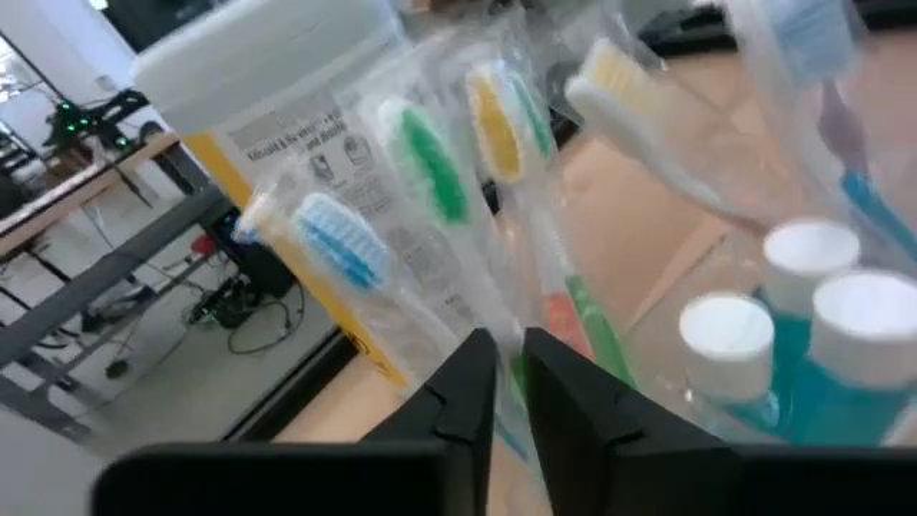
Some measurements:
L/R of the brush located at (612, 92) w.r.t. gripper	Right.
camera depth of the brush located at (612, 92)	108 mm.
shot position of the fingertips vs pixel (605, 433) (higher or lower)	Higher.
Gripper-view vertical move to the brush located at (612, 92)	Up.
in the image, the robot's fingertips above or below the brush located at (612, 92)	Below.
